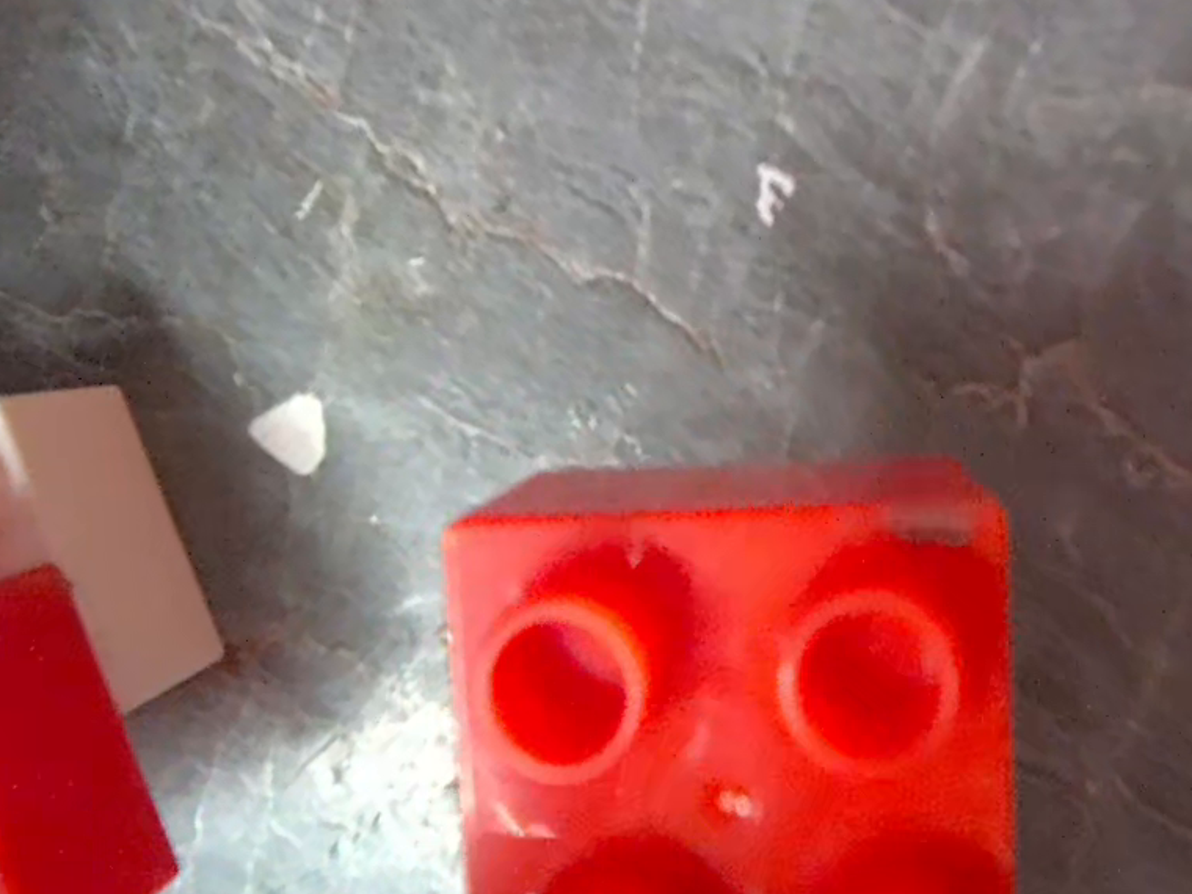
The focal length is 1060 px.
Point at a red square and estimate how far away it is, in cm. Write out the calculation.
Location: (730, 646)
Edges: (462, 791), (1013, 774)
Size in the image = √((1013 - 462)² + (791 - 774)²) = 551 px
Physical size ≈ 3.1 cm
Depth = focal length × physical size / size in the image = 1060 × 3.1 / 551 = 6.0 cm
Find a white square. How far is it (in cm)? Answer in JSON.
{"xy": [7, 490], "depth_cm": 10.3}
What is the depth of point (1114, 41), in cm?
10.9
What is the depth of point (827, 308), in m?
0.114
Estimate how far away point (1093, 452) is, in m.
0.113
